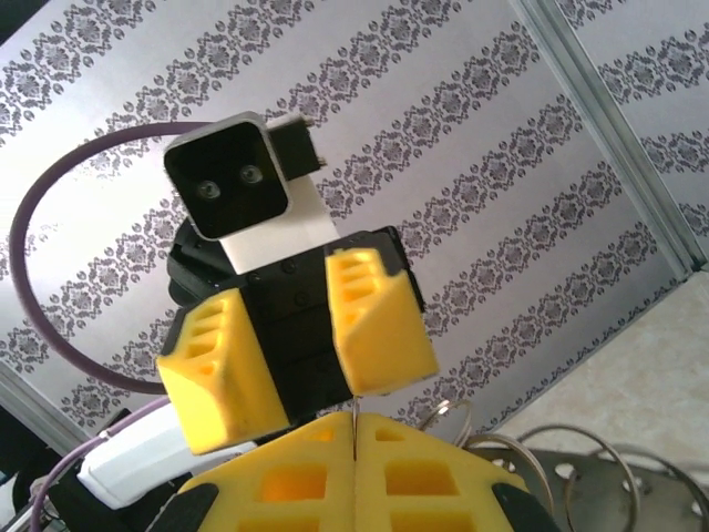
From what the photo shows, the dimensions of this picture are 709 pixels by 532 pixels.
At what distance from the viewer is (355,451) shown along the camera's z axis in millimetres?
73

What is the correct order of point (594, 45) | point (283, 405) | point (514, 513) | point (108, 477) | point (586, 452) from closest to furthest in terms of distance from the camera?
point (514, 513) < point (283, 405) < point (108, 477) < point (586, 452) < point (594, 45)

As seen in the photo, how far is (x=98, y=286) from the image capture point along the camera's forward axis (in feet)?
2.29

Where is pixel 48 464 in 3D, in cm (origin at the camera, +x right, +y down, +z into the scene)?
(-53.0, 33.6, 74.5)

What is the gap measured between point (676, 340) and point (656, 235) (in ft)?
0.72

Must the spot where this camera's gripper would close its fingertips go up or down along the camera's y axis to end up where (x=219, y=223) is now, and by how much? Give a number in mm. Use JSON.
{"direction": "up", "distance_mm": 56}

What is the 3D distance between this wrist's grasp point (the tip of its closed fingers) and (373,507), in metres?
0.04

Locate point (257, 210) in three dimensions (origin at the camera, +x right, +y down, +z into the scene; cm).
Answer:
(-4.2, -2.6, 18.7)

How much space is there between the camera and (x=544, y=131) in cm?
71.9

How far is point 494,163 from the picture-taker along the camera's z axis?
722 millimetres

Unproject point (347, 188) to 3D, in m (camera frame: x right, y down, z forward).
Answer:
(-0.012, -0.132, 0.706)

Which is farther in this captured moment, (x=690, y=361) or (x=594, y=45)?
(x=594, y=45)

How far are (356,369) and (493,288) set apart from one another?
2.298 ft

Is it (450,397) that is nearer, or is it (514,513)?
(514,513)

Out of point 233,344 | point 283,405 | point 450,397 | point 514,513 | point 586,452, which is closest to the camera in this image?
point 514,513

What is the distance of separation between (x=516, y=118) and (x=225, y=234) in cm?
65.6

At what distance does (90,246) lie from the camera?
0.68 m

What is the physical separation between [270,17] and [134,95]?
23.4 centimetres

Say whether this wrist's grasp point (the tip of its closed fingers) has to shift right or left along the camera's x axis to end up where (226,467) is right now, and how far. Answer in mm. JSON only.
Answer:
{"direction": "left", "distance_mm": 21}

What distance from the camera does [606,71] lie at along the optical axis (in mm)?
658

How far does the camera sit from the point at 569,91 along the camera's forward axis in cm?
70.6

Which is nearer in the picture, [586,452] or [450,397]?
[586,452]

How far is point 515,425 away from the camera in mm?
726

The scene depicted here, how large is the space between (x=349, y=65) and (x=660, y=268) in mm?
662

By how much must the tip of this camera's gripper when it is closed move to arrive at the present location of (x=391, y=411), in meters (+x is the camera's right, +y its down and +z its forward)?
(0.067, 0.223, 0.706)

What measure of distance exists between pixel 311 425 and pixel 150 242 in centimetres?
69.1

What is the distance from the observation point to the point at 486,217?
29.18 inches
